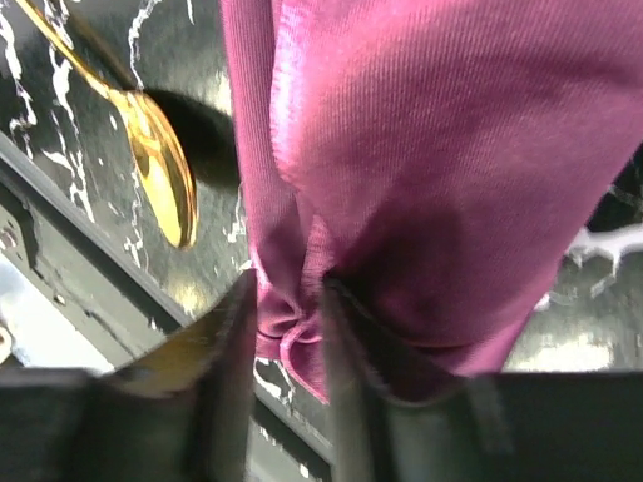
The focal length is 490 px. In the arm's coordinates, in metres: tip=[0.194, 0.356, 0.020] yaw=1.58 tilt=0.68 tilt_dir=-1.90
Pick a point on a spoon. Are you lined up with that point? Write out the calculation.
Spoon: at (161, 163)
Where the gripper would land if lowered vertically: (287, 285)
Error right in the image ~ -0.046 m
Error up in the image ~ 0.028 m
Image right, in the arm's axes = (cos(yaw), sin(yaw)) = (cos(1.58), sin(1.58)) = (-0.009, 1.000)
Image up, in the arm's axes = (-sin(yaw), cos(yaw)) = (-1.000, -0.009)
Move = error right * image right + error up * image up = -0.046 * (-0.009, 1.000) + 0.028 * (-1.000, -0.009) = (-0.028, -0.046) m
Target = tip + move = (0.194, 0.356) + (-0.028, -0.046) = (0.166, 0.310) m
Length of the move = sqrt((-0.028)**2 + (-0.046)**2) = 0.054 m
Lined up (within 0.02 m)? 0.054 >= 0.02, so no
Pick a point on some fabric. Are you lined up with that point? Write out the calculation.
Fabric: at (448, 79)
Where the gripper would land if lowered vertically: (287, 285)
Error right in the image ~ 0.038 m
Error up in the image ~ 0.074 m
Image right, in the arm's axes = (cos(yaw), sin(yaw)) = (cos(1.58), sin(1.58)) = (-0.009, 1.000)
Image up, in the arm's axes = (-sin(yaw), cos(yaw)) = (-1.000, -0.009)
Move = error right * image right + error up * image up = 0.038 * (-0.009, 1.000) + 0.074 * (-1.000, -0.009) = (-0.074, 0.037) m
Target = tip + move = (0.194, 0.356) + (-0.074, 0.037) = (0.120, 0.393) m
Length of the move = sqrt((-0.074)**2 + 0.037**2) = 0.083 m
Lined up (within 0.02 m)? 0.083 >= 0.02, so no
